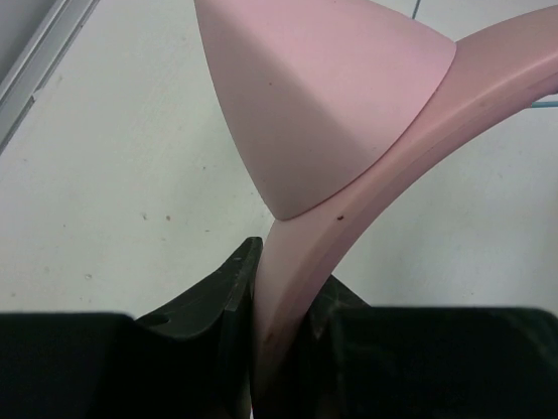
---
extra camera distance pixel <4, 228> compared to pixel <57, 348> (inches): 16.3
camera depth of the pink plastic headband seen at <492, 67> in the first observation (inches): 2.6
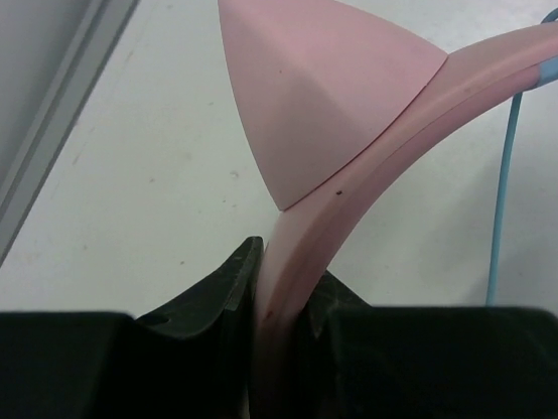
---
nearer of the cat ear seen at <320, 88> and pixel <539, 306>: cat ear seen at <320, 88>
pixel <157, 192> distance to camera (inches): 14.4
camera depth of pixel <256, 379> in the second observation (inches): 3.5
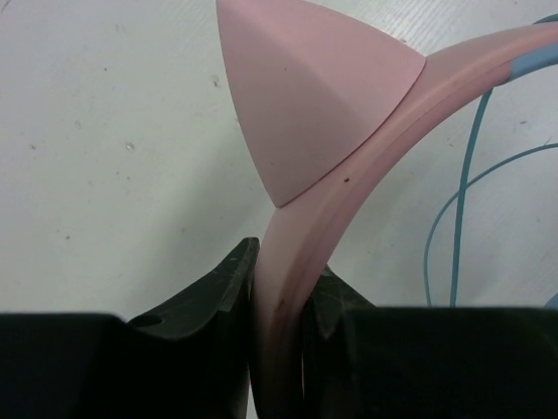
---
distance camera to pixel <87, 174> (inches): 13.3
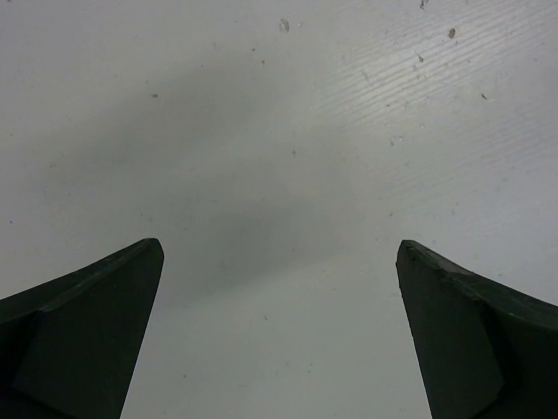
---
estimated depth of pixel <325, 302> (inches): 11.9
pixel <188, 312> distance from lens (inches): 12.3
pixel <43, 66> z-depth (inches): 10.5
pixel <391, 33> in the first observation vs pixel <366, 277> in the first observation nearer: pixel <391, 33> in the first observation
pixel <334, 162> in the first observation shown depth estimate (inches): 2.9
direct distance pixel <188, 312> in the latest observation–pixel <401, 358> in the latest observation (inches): 6.8
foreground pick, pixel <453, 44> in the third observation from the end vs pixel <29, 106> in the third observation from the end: pixel <453, 44> in the third observation from the end
